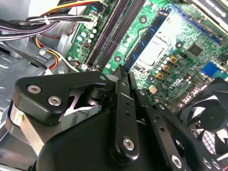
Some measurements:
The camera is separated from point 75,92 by 3.6 inches.
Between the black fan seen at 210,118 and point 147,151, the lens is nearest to point 147,151.
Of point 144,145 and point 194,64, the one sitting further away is point 194,64.
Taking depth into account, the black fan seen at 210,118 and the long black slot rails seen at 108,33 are 7.6 inches apart.
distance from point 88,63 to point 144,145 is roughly 7.6 inches
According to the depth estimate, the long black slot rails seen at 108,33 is 8.8 inches from the camera.
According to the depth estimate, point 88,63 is 9.7 inches from the camera.
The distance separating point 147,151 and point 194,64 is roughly 9.2 inches.
